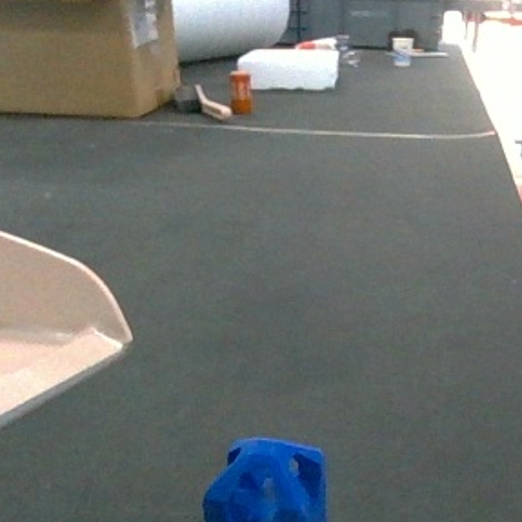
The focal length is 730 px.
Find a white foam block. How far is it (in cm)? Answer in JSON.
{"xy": [277, 70], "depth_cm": 183.3}
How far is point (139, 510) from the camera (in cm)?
42.2
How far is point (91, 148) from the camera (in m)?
1.215
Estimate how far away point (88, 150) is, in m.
1.214
